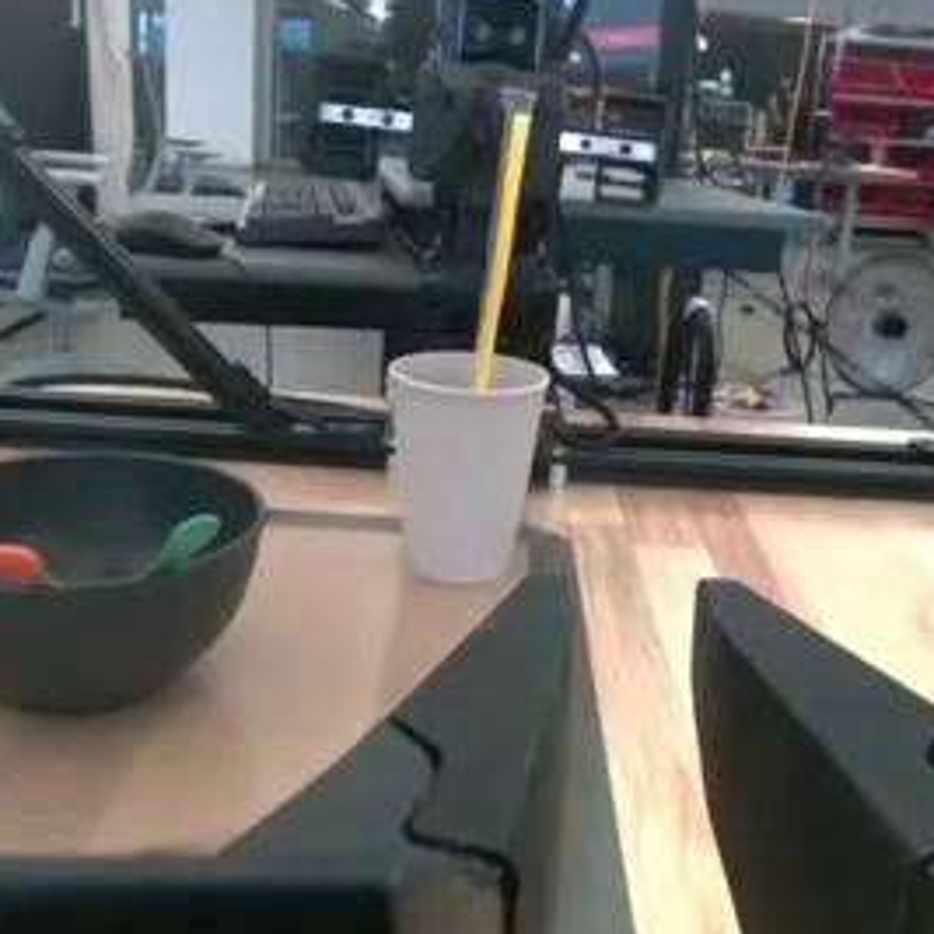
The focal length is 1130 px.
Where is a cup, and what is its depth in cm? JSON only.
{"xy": [467, 428], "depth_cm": 56.3}
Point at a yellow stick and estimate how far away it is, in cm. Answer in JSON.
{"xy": [519, 120], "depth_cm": 50.8}
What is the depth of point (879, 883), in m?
0.064
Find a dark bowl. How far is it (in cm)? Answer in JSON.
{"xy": [78, 645], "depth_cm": 41.0}
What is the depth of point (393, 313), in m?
1.154
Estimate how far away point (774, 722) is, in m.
0.079
